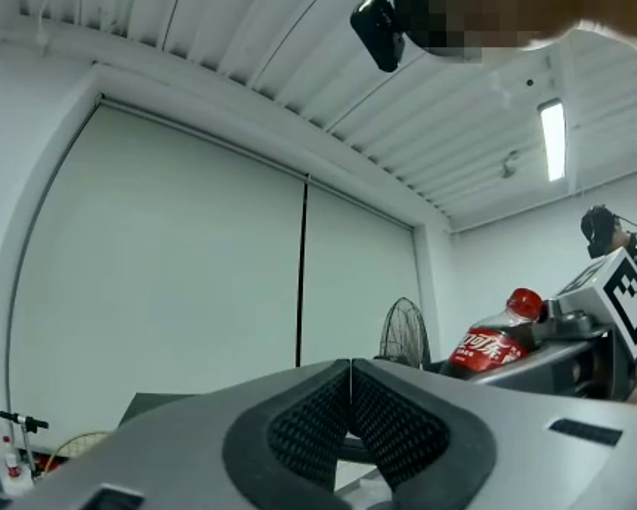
Give me the range from the camera to the surface at (x=429, y=235). (Unit: metres)
2.40 metres
How far away does the surface at (x=172, y=129) sit from the point where this was shot? (Unit: metres)
1.24 metres
Tell me how far into the scene the surface at (x=411, y=272) sits, measured from the camera. (Unit: metres)
2.32 metres
am i right that the surface at (x=377, y=343) is further from camera than the surface at (x=492, y=291)
(yes/no)
No
I want to know how far the surface at (x=538, y=252) is from the camera. (Unit: metres)
1.88 metres
How far does the camera sit from the surface at (x=355, y=213)? (Unit: metres)
2.00 metres
What's the spatial distance between the surface at (x=538, y=252) and the surface at (x=492, y=291)? (Unit: metres)
0.75 metres
